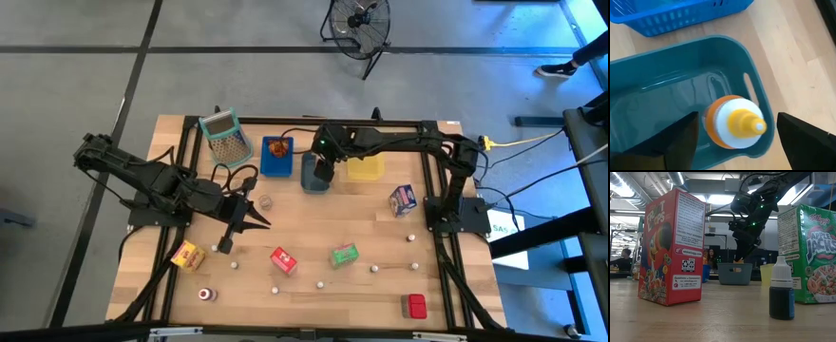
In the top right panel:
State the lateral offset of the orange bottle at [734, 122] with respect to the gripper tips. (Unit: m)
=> Left by 0.006 meters.
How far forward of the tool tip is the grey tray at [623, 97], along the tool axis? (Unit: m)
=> 0.059 meters.
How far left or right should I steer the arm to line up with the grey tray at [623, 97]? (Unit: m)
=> Left by 0.113 meters.
